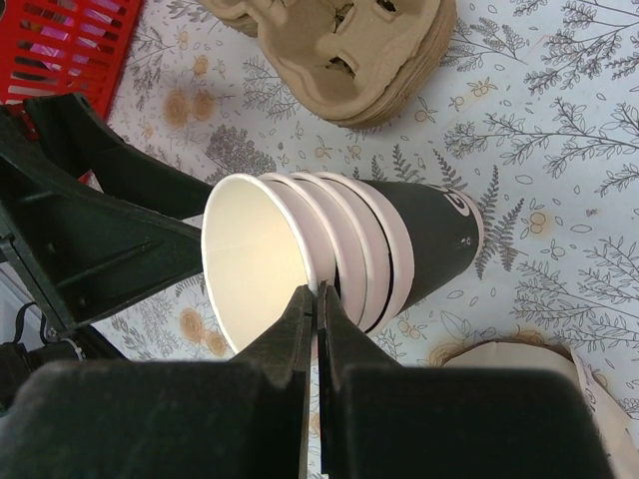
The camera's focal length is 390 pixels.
For this image, determine the depth of the spot at (x=589, y=90). No need to be exact.
229 millimetres
Next: the spot at (x=102, y=332) or the spot at (x=210, y=108), which is closer to the camera?
the spot at (x=210, y=108)
Can you estimate how far the spot at (x=275, y=38) is from the spot at (x=102, y=332)? No need to be exact.
485 millimetres
Tell me if the spot at (x=260, y=126) is nearer to the camera than 800 millimetres.
yes
